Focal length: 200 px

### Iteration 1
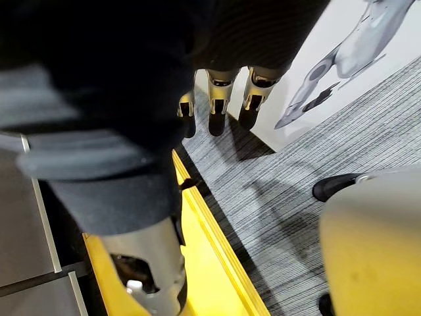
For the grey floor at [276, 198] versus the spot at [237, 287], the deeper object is the grey floor at [276, 198].

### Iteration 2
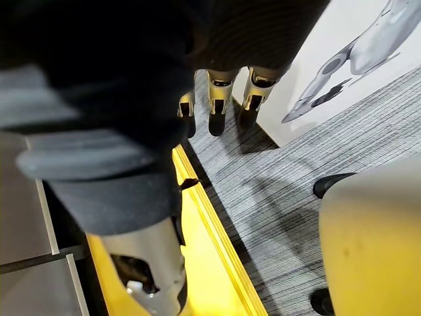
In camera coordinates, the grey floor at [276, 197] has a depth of 50.6cm.
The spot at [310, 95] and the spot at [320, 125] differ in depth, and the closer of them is the spot at [310, 95].
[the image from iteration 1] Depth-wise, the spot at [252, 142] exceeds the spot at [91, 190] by 47.8cm.
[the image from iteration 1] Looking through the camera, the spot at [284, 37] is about 7.0cm away.
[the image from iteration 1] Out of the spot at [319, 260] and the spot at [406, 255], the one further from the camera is the spot at [319, 260].
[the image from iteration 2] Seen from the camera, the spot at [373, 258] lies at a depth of 12.8cm.
